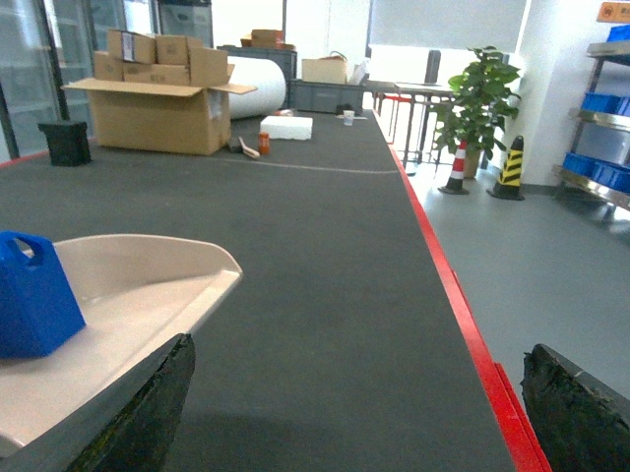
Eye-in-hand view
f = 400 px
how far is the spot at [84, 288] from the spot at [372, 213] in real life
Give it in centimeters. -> 77.0 cm.
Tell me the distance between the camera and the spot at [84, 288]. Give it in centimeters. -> 36.8 cm.
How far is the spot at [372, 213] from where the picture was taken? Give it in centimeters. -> 103.9 cm.
